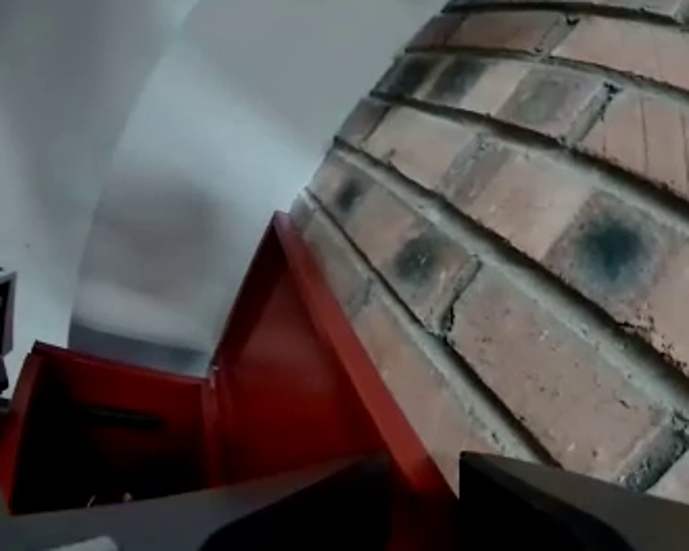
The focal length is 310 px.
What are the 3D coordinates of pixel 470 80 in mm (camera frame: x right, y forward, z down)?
(86, 203, -148)

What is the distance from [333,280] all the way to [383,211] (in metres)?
0.06

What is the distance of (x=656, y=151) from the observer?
0.09m

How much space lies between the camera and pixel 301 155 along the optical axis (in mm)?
332

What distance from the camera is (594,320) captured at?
0.322ft

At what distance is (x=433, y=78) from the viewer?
0.789 feet

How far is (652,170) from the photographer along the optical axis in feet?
0.30

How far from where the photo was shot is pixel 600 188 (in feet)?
0.36

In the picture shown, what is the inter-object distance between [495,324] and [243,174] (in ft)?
0.94

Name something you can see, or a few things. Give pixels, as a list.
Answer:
- red door (280, 380)

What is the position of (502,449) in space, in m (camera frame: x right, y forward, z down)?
(0.064, 0.111, 0.075)

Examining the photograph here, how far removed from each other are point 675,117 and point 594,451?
156 millimetres

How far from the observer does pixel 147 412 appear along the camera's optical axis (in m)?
0.32

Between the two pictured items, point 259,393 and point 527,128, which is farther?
point 259,393

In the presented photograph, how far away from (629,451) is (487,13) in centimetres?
33.6

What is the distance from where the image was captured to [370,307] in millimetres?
203

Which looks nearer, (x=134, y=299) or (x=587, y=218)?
(x=587, y=218)

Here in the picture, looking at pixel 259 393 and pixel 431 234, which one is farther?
pixel 259 393
